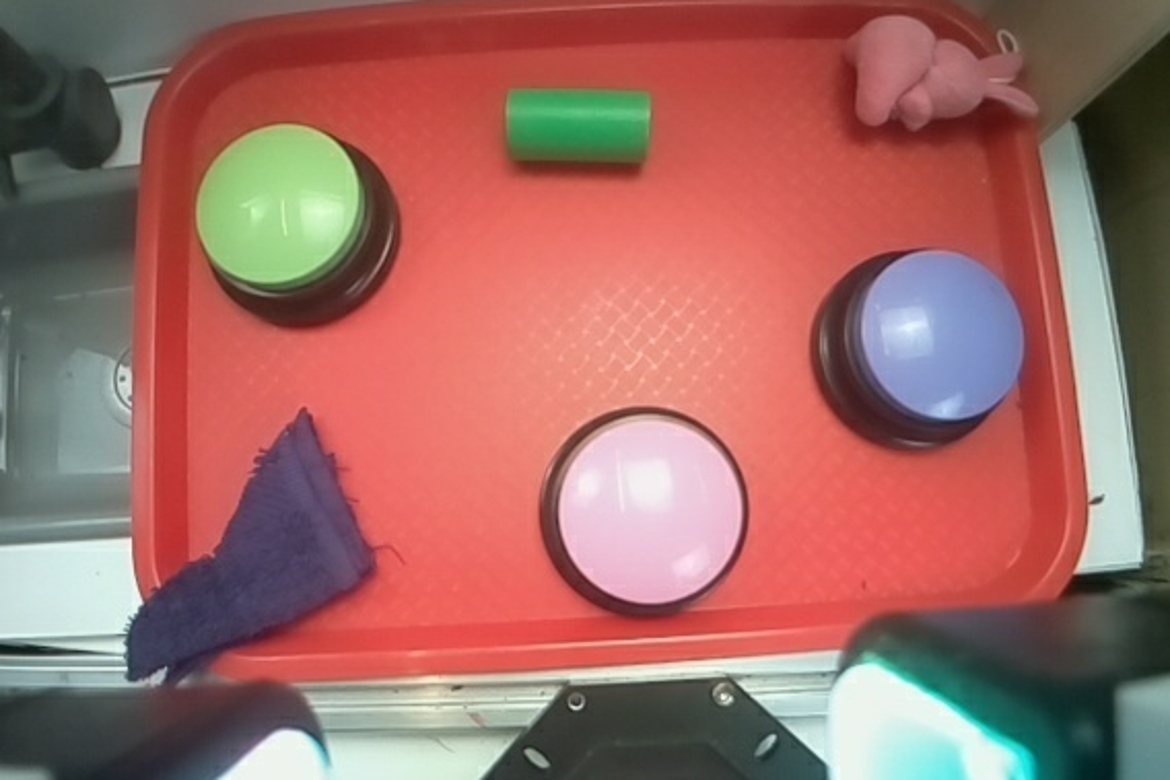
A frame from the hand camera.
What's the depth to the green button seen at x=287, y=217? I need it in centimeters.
27.4 centimeters.
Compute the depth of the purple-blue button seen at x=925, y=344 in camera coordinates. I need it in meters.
0.274 meters.
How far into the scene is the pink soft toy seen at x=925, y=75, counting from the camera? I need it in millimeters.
283 millimeters.
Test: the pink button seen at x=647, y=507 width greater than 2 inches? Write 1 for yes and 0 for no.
1
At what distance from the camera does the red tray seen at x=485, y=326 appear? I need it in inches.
11.9 inches.
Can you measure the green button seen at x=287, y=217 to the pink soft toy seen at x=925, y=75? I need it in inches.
11.0 inches.
